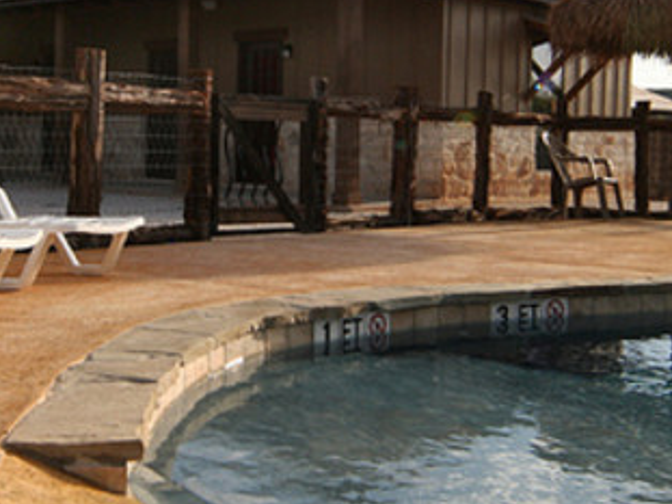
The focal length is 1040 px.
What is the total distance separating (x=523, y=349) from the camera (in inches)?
222

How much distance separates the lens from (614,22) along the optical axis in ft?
37.8

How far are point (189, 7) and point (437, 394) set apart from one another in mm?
10888

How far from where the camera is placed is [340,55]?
12.6 meters

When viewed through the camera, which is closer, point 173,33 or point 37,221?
point 37,221

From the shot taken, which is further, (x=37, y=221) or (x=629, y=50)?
(x=629, y=50)

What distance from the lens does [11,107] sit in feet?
22.7

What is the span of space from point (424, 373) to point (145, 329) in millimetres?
1462

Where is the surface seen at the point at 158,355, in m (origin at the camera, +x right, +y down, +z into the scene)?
(-0.64, 0.37, 3.73)

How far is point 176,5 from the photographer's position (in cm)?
1514

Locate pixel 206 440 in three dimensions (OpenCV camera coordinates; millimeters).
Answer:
(-461, 660, 3713)

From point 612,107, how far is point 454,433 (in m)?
14.2

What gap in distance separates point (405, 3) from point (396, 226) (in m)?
4.56

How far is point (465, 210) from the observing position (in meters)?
11.4

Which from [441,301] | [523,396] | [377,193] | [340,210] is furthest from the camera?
[377,193]

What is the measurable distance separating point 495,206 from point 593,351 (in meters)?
6.60

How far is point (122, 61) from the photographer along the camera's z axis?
16092 millimetres

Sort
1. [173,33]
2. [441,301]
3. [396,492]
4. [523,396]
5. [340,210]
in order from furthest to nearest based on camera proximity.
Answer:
[173,33] → [340,210] → [441,301] → [523,396] → [396,492]

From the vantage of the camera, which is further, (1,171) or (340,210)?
(1,171)

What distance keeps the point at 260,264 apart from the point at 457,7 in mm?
8078

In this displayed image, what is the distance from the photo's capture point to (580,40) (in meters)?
12.0

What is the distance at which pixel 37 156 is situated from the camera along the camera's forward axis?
15634 millimetres

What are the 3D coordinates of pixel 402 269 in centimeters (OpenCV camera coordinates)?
(43, 11, 687)
